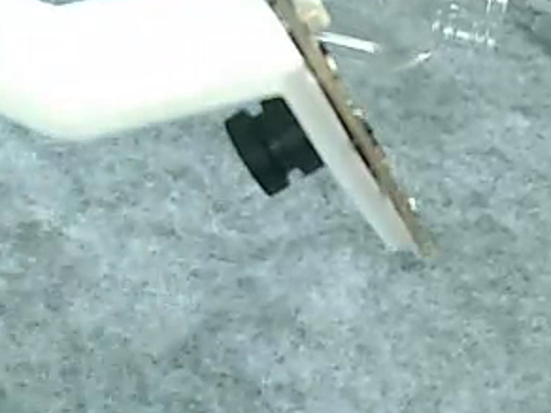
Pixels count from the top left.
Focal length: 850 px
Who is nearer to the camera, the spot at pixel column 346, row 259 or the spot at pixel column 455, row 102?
Between the spot at pixel column 455, row 102 and the spot at pixel column 346, row 259, the nearer to the camera turns out to be the spot at pixel column 346, row 259.
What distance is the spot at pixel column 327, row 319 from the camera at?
The camera depth at the spot at pixel column 327, row 319 is 19.1 cm.
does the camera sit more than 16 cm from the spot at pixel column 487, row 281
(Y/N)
Y
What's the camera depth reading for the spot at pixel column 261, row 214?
The spot at pixel column 261, row 214 is at a depth of 20.9 cm.
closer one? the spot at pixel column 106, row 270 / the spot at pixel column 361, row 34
Of the spot at pixel column 106, row 270 and the spot at pixel column 361, row 34, the one in front from the camera's view is the spot at pixel column 106, row 270.
